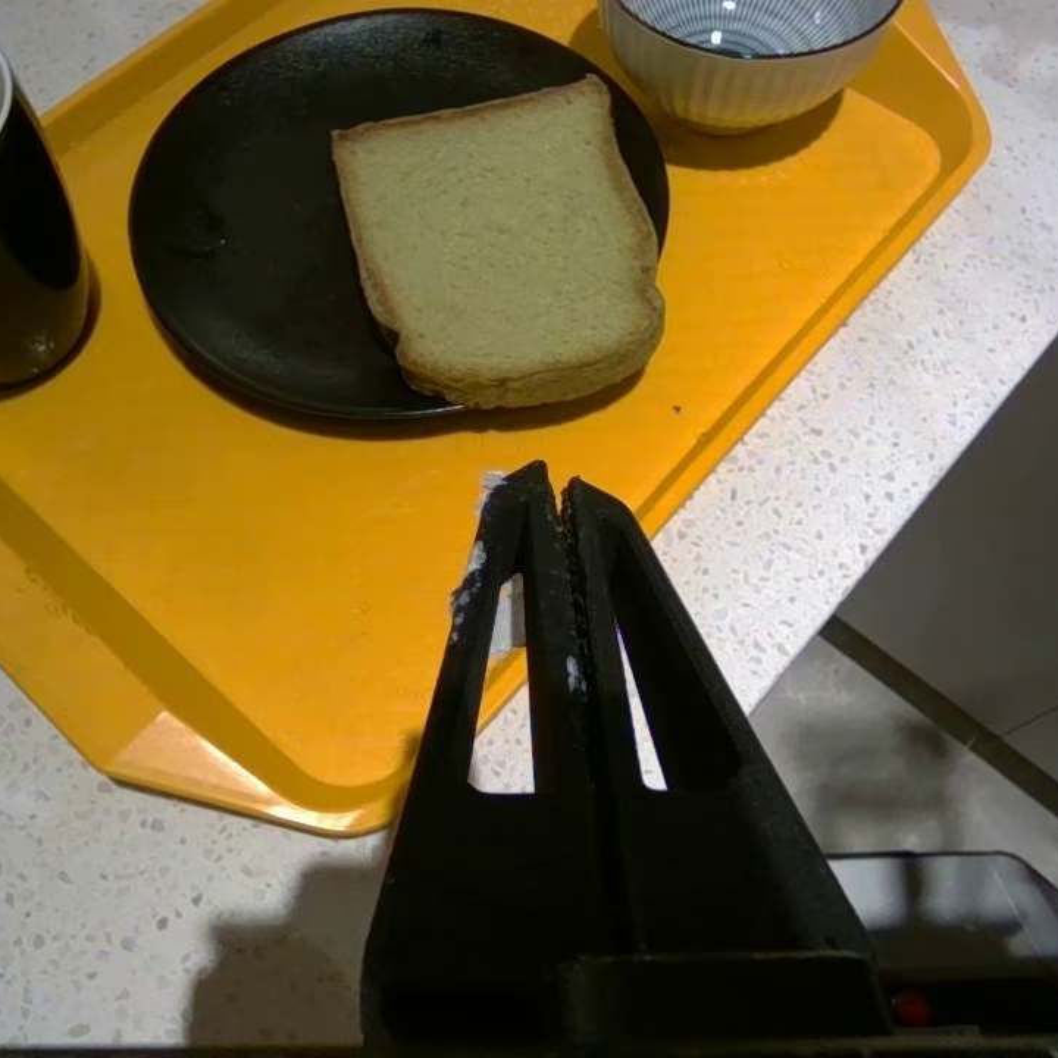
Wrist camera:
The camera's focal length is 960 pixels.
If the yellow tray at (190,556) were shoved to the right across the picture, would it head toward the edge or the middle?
the middle
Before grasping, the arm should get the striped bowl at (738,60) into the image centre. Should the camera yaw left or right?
right
